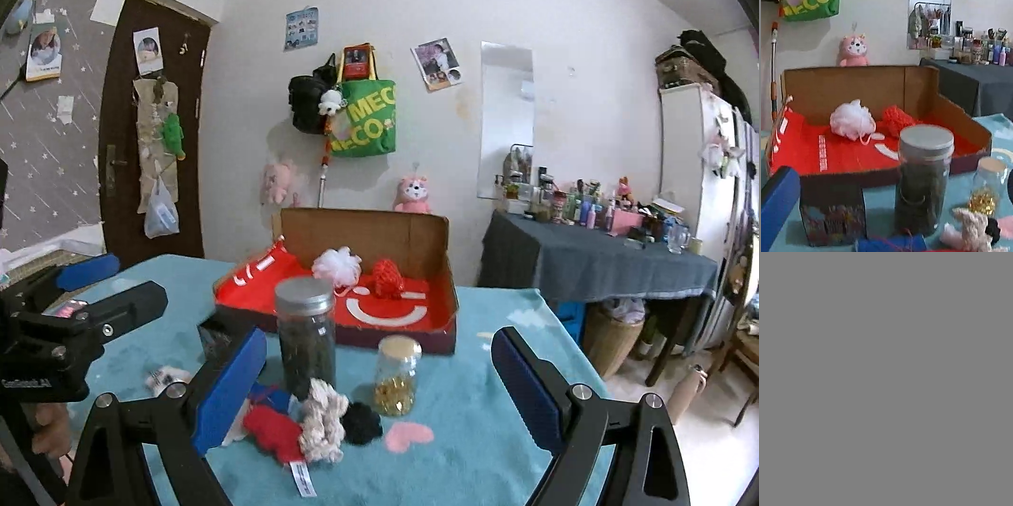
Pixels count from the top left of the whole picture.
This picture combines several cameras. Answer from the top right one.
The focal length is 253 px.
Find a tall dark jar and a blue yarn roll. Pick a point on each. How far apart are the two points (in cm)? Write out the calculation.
Tall dark jar: at (924, 180), depth ≈ 24.3 cm
Blue yarn roll: at (890, 247), depth ≈ 23.3 cm
Difference across the image ≈ 8.3 cm
Depth difference = 24.3 − 23.3 = 1.0 cm
Straight-line distance = √(difference across the image² + depth difference²) = √(8.3² + 1.0²) = 8.4 cm
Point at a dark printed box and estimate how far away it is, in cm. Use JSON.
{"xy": [834, 215], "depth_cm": 23.1}
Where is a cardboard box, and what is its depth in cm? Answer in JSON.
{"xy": [968, 125], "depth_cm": 46.4}
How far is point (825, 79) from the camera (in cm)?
54.4
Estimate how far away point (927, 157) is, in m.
0.23
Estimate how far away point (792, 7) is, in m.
1.16
